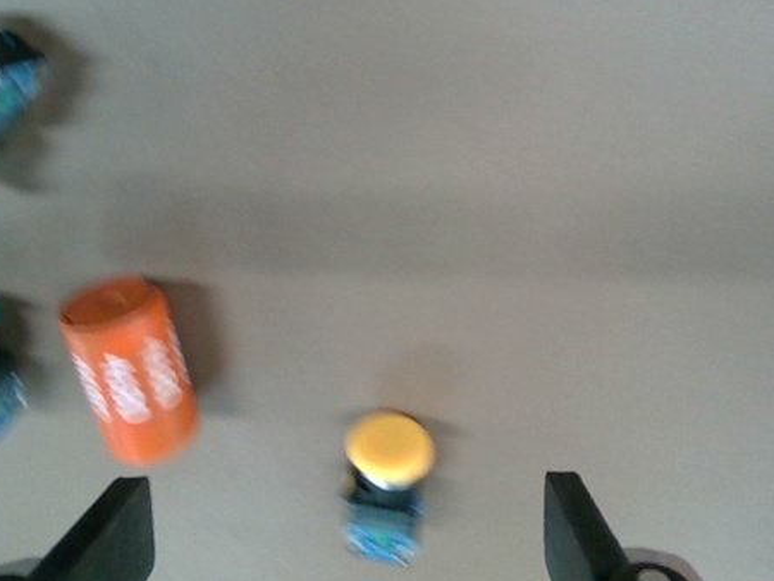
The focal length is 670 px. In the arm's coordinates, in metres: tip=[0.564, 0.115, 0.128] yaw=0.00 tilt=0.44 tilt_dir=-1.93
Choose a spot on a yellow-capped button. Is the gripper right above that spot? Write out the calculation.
Yellow-capped button: pixel (391, 449)
Spot straight below the gripper: (421, 231)
Error right in the image: about -0.011 m
Error up in the image: about -0.105 m
Image right, in the arm's axes = (cos(yaw), sin(yaw)) = (cos(0.00), sin(0.00)) = (1.000, 0.000)
Image up, in the arm's axes = (-sin(yaw), cos(yaw)) = (0.000, 1.000)
Move = error right * image right + error up * image up = -0.011 * (1.000, 0.000) + (-0.105) * (0.000, 1.000) = (-0.011, -0.105) m
New position = tip + move = (0.564, 0.115) + (-0.011, -0.105) = (0.553, 0.010) m
Length of the move = sqrt((-0.011)^2 + (-0.105)^2) = 0.106 m
Lined up (within 0.02 m)? 0.106 >= 0.02, so no
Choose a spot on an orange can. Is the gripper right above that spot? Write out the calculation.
Orange can: pixel (116, 324)
Spot straight below the gripper: (421, 231)
Error right in the image: about -0.129 m
Error up in the image: about -0.036 m
Image right, in the arm's axes = (cos(yaw), sin(yaw)) = (cos(0.00), sin(0.00)) = (1.000, 0.000)
Image up, in the arm's axes = (-sin(yaw), cos(yaw)) = (0.000, 1.000)
Move = error right * image right + error up * image up = -0.129 * (1.000, 0.000) + (-0.036) * (0.000, 1.000) = (-0.129, -0.036) m
New position = tip + move = (0.564, 0.115) + (-0.129, -0.036) = (0.435, 0.079) m
Length of the move = sqrt((-0.129)^2 + (-0.036)^2) = 0.134 m
Lined up (within 0.02 m)? 0.134 >= 0.02, so no
